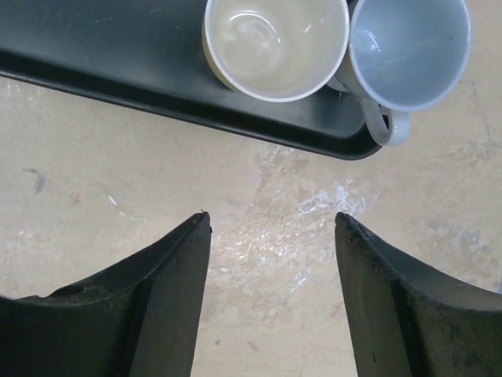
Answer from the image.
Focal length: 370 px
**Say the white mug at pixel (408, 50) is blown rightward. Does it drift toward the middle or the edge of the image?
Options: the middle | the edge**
the edge

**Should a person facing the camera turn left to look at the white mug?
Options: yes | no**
yes

